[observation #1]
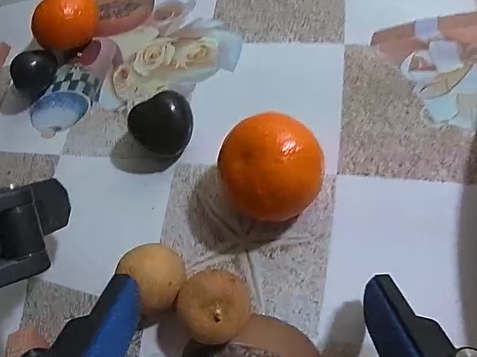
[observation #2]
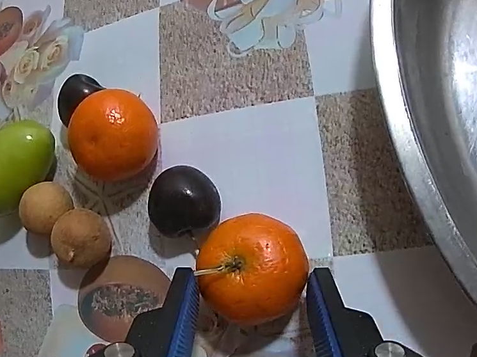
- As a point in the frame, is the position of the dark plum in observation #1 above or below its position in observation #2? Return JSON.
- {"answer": "above"}
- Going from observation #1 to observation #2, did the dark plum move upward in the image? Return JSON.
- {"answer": "no"}
